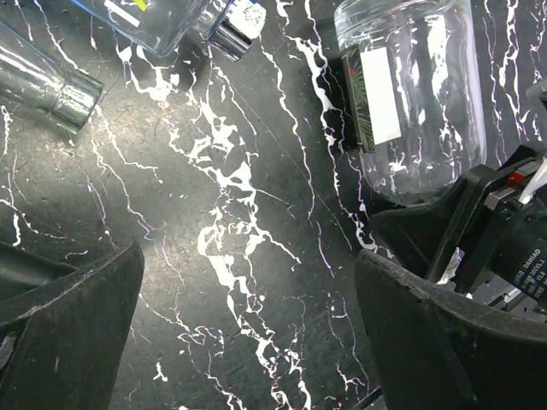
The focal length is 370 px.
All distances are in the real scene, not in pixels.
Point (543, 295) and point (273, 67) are 236 mm apart.
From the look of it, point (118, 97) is 230 mm from the camera.
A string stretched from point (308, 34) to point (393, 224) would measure 168 mm.
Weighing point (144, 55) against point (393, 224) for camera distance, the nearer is point (144, 55).
